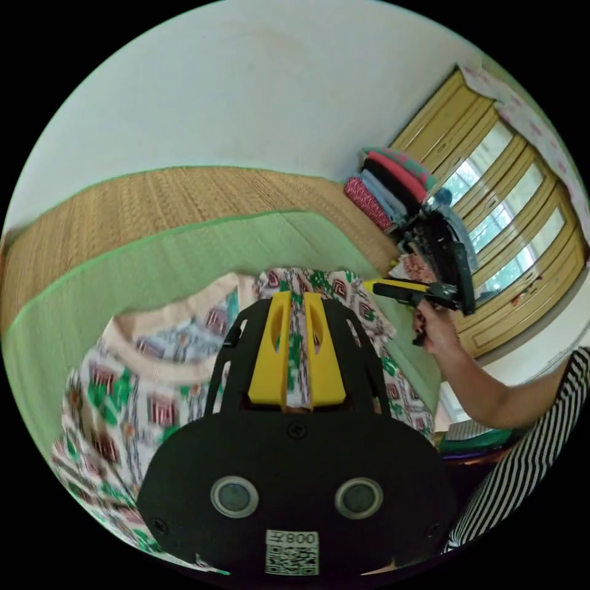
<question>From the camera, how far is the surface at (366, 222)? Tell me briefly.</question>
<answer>The surface at (366, 222) has a depth from the camera of 0.899 m.</answer>
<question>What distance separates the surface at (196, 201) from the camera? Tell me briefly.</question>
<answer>Looking through the camera, the surface at (196, 201) is about 0.380 m away.</answer>
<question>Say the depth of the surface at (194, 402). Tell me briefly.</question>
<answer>In camera coordinates, the surface at (194, 402) has a depth of 0.200 m.</answer>
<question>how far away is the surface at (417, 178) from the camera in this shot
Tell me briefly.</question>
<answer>From where the picture was taken, the surface at (417, 178) is about 0.755 m away.</answer>
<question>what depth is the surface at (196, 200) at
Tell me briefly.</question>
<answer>The estimated depth of the surface at (196, 200) from the camera is 0.381 m.</answer>
